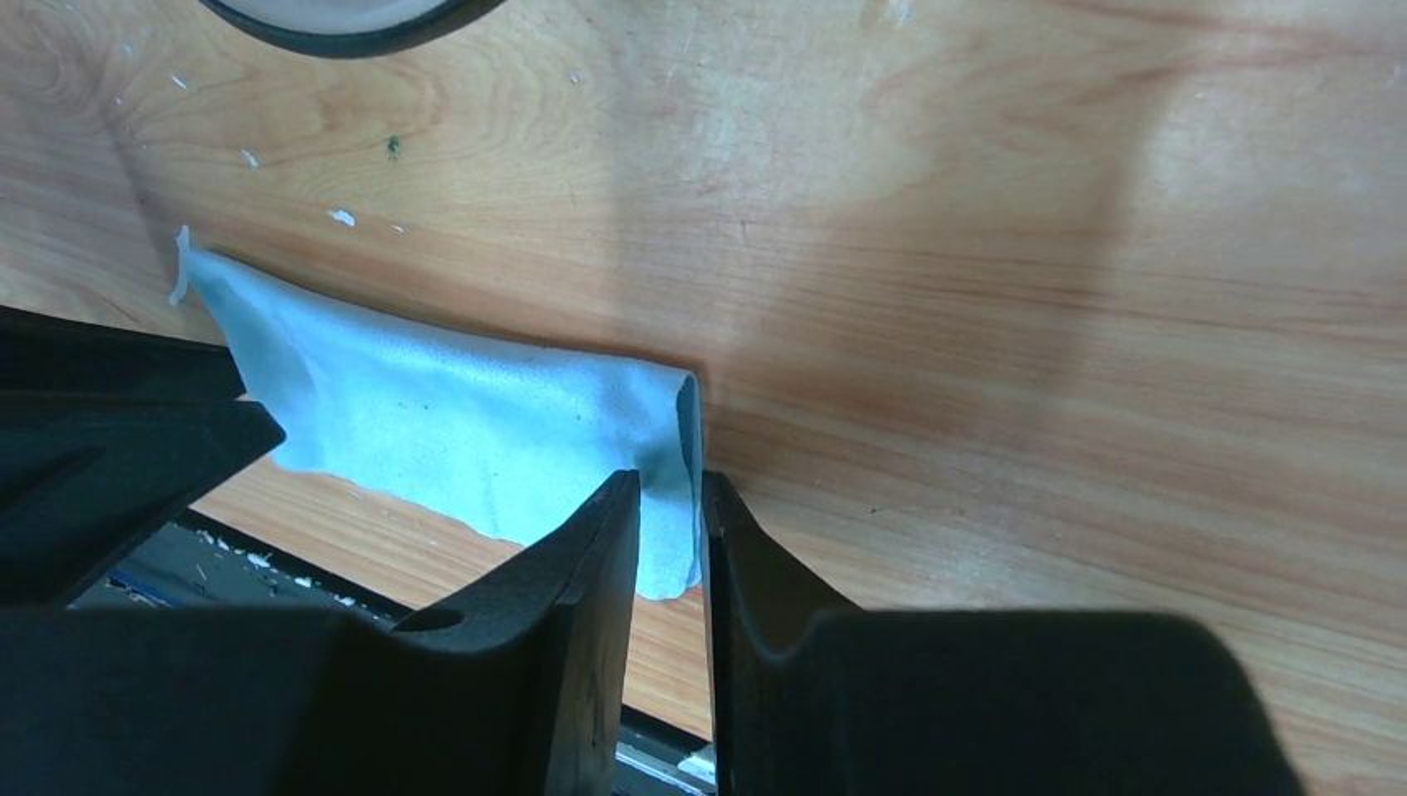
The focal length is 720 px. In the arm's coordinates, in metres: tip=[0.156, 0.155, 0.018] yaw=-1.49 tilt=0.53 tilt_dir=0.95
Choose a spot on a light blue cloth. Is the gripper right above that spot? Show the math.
Light blue cloth: pixel (485, 427)
Where the gripper would land: (672, 482)
Gap right in the image ≈ -0.049 m
Gap up in the image ≈ 0.001 m
Image right, in the arm's axes = (cos(yaw), sin(yaw)) = (cos(-1.49), sin(-1.49)) = (0.081, -0.997)
Image up, in the arm's axes = (-sin(yaw), cos(yaw)) = (0.997, 0.081)
Move = gap right · image right + gap up · image up = -0.049 · (0.081, -0.997) + 0.001 · (0.997, 0.081) = (-0.003, 0.049) m
New position = tip + move = (0.156, 0.155) + (-0.003, 0.049) = (0.153, 0.204) m
Length of the move = √((-0.003)² + 0.049²) = 0.049 m
Lined up (within 0.02 m)? 0.049 ≥ 0.02, so no
